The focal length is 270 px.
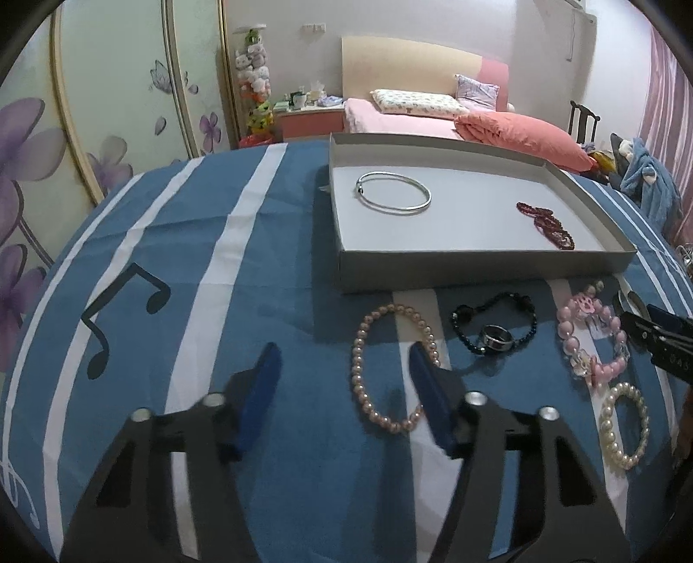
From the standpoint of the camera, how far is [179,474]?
0.286 ft

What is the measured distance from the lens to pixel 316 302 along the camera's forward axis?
16.0 centimetres

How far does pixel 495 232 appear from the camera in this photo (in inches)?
8.11

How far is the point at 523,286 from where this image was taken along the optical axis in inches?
6.50

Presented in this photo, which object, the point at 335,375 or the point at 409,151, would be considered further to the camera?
the point at 409,151

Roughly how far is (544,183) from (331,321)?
1.230 feet

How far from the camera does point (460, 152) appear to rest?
28.7cm

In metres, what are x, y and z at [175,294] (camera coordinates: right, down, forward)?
(-0.121, 0.008, 0.162)

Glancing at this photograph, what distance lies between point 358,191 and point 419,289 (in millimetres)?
118

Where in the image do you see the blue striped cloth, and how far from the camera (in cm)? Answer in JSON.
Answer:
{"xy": [269, 243], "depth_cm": 19.6}

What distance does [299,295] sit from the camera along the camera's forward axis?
16.3 cm

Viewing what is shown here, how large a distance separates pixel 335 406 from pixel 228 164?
1.061 feet

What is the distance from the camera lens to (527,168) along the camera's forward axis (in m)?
0.294

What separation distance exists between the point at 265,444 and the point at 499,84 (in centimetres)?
268.8

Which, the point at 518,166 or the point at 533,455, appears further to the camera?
the point at 518,166

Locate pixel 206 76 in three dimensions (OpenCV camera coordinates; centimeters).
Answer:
(-89.1, -131.6, 113.9)

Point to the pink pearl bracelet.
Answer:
[392, 368]

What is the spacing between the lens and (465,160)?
28.9 cm

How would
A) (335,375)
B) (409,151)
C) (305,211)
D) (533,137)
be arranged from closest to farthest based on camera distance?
(335,375)
(305,211)
(409,151)
(533,137)
